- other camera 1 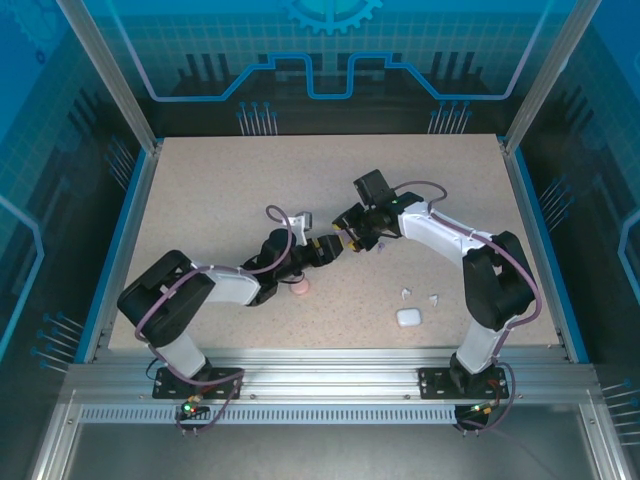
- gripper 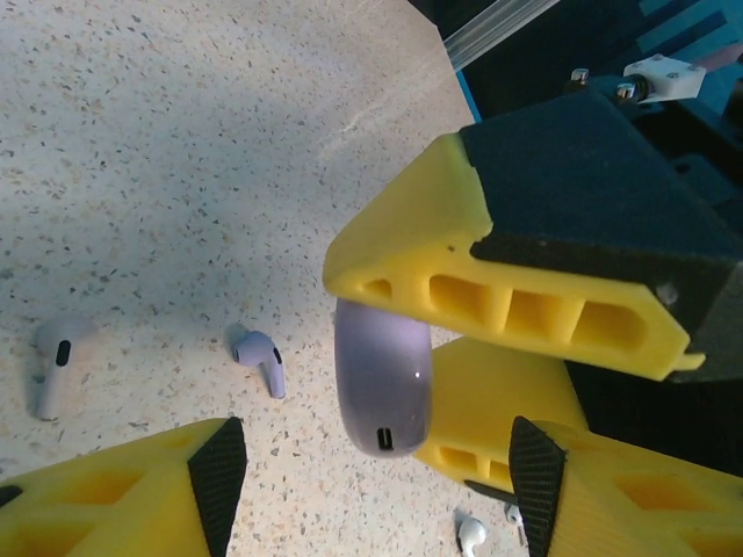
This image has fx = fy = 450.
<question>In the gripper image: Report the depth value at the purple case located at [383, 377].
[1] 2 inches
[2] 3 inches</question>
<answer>2</answer>
